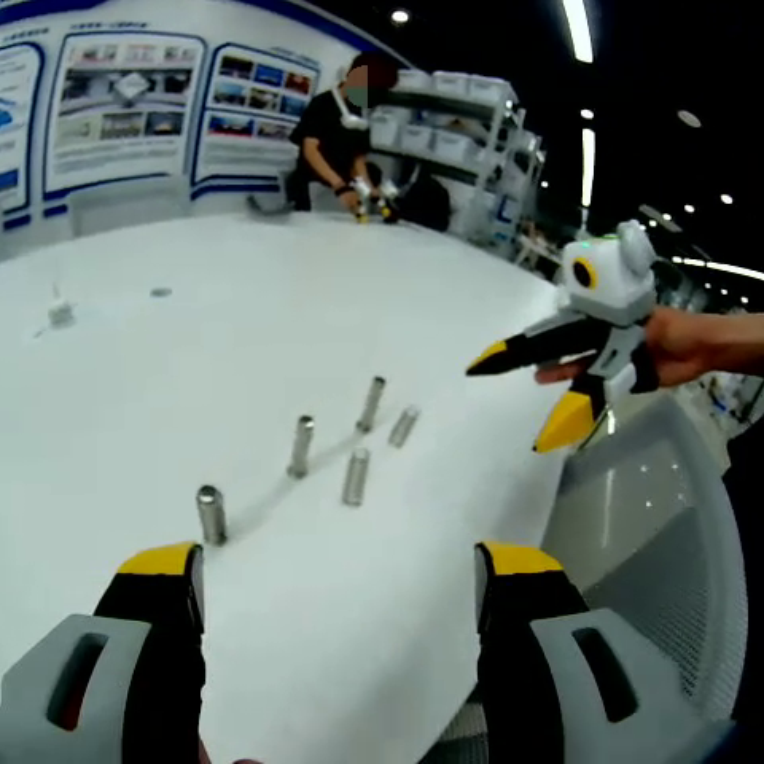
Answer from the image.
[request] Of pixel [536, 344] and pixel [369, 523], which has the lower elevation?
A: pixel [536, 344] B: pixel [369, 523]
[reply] B: pixel [369, 523]
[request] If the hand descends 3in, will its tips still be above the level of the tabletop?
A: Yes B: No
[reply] A: Yes
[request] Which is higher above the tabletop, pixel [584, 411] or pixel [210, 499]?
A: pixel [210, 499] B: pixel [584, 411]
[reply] B: pixel [584, 411]
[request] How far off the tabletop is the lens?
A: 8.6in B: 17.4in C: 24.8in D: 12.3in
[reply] A: 8.6in
